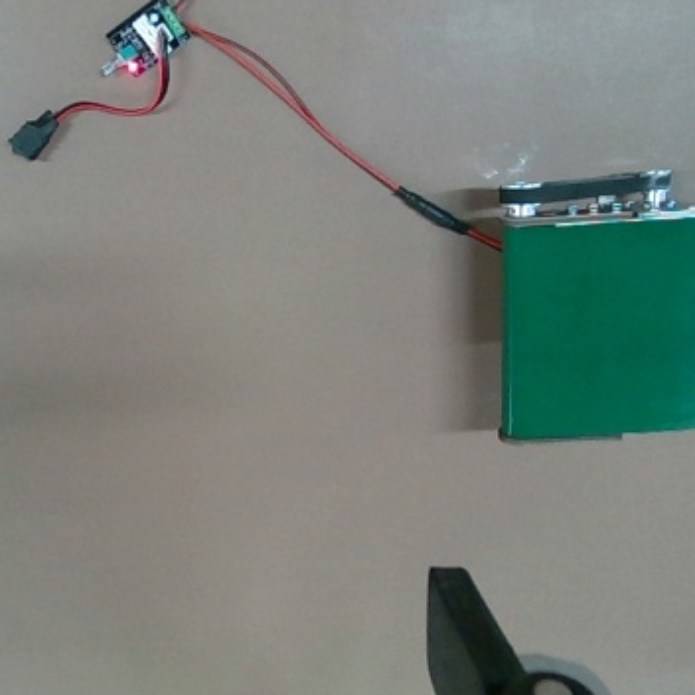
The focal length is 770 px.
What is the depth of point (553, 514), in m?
0.62
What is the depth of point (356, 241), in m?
0.57
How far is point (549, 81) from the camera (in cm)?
53.8
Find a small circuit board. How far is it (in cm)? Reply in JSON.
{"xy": [154, 24], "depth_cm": 52.5}
